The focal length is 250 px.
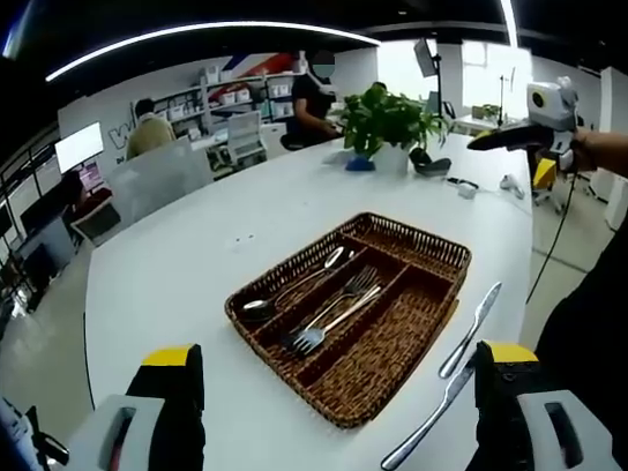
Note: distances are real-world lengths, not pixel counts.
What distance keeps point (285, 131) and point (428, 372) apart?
10.272ft

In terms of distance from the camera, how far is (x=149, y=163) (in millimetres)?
892

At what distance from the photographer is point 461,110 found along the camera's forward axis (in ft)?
13.51

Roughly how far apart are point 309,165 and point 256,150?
1918 millimetres

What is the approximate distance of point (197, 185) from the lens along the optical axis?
1.09 meters

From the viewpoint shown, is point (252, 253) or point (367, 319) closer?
point (367, 319)

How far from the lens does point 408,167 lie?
0.87 meters

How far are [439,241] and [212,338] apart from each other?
0.43 metres

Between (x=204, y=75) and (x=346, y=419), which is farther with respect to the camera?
(x=204, y=75)

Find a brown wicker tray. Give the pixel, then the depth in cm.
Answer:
(348, 418), 18.5 cm

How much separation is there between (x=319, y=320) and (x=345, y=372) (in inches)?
3.75

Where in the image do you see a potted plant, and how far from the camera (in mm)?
[389,121], 701 mm

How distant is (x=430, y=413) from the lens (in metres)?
0.21

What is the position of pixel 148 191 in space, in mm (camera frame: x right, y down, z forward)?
(-755, -206, 911)

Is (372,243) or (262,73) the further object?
(262,73)

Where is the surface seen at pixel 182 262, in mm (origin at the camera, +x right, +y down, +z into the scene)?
(-322, 63, 535)

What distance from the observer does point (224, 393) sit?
26.2 cm

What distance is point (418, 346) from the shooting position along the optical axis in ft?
0.81

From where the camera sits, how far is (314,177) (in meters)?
0.91
